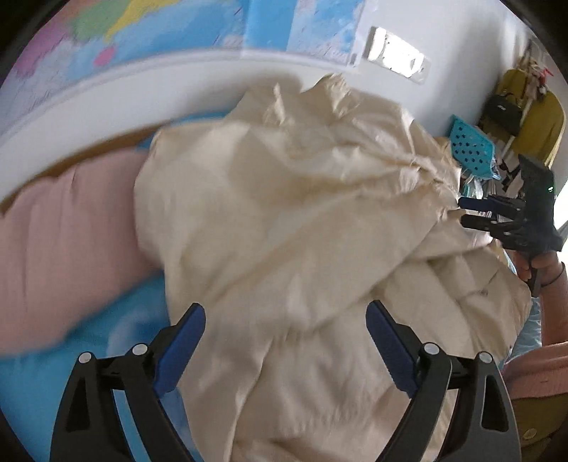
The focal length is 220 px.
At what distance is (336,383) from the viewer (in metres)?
0.12

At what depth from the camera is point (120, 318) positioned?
0.14 meters

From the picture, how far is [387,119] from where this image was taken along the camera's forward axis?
0.959 ft

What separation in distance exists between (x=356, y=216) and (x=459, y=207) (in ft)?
0.63

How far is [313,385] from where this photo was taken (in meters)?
0.12

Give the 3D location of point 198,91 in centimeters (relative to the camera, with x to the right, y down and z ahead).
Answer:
(-14.2, -24.1, 27.2)

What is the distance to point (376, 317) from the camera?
9.6 centimetres

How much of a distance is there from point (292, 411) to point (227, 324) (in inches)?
2.79

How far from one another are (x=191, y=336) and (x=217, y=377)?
48mm

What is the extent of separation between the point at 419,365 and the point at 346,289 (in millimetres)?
101

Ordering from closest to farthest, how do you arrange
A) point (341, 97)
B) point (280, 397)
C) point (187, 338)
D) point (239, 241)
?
point (187, 338) → point (280, 397) → point (239, 241) → point (341, 97)

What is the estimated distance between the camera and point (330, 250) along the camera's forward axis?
6.83 inches

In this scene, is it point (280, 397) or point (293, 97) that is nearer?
point (280, 397)

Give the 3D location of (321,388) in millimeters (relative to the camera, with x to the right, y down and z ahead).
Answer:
(24, 98, 119)

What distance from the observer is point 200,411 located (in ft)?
0.32

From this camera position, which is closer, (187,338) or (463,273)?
(187,338)

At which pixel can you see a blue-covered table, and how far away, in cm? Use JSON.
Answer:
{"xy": [117, 341], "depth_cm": 13.0}

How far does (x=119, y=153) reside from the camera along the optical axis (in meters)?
0.20
